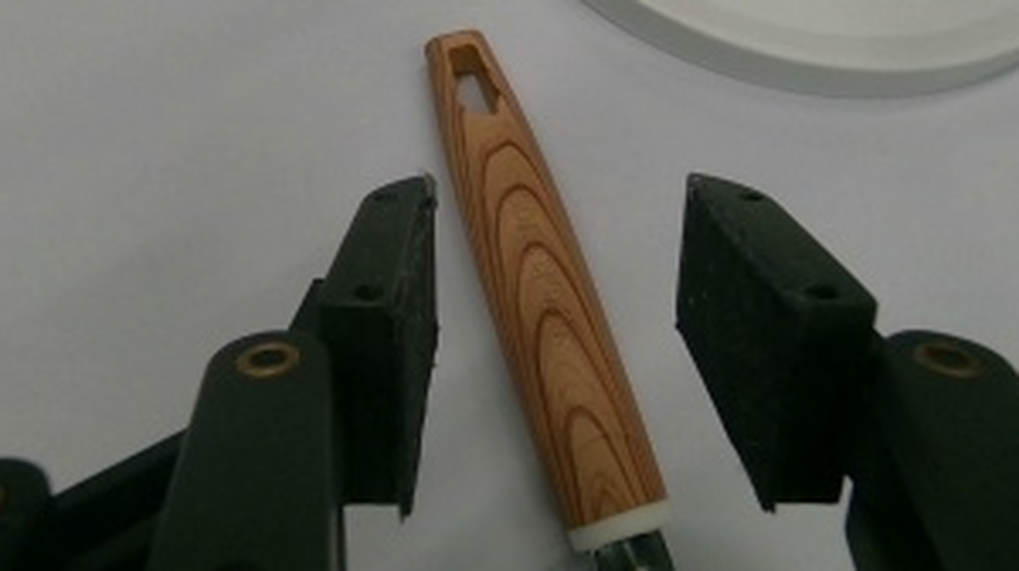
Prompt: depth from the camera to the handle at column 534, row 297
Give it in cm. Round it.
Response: 15 cm

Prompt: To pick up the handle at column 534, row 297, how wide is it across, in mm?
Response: 21 mm

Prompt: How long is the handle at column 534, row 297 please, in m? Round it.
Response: 0.12 m

